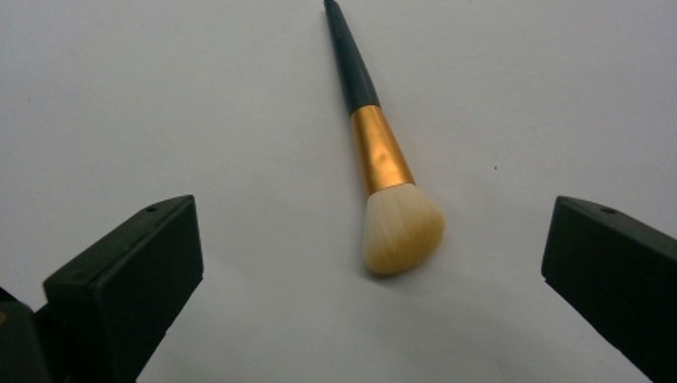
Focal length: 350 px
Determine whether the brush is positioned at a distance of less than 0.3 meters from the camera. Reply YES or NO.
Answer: YES
